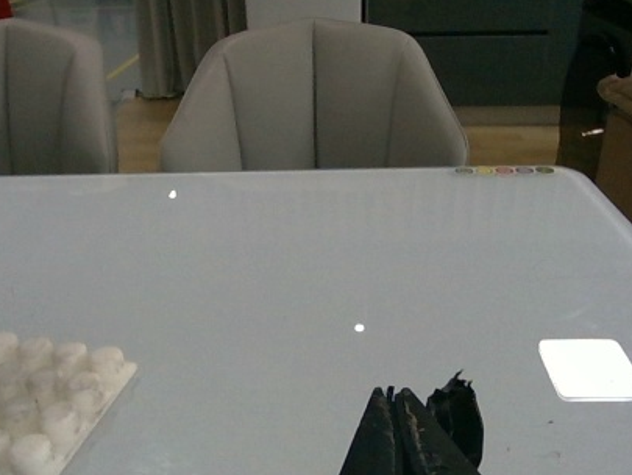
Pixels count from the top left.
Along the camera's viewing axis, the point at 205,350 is 0.536 metres out.
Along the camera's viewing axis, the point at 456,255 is 0.675 metres out.
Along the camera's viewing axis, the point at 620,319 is 0.566 metres out.
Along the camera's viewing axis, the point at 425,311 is 0.583 metres out.
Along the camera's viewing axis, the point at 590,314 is 0.572 metres out.
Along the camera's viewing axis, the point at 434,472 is 0.077 metres out.
